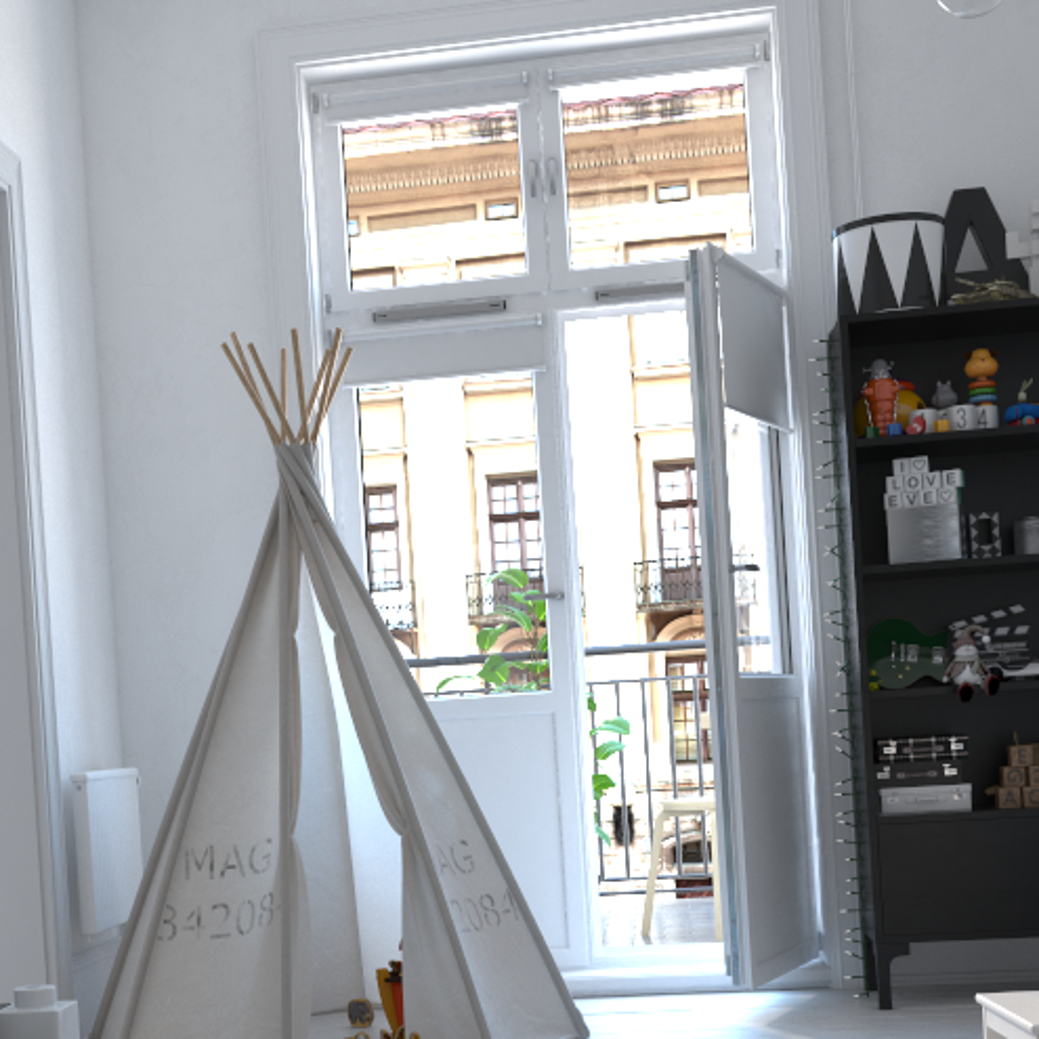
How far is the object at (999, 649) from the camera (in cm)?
468.9
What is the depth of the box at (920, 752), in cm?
464.8
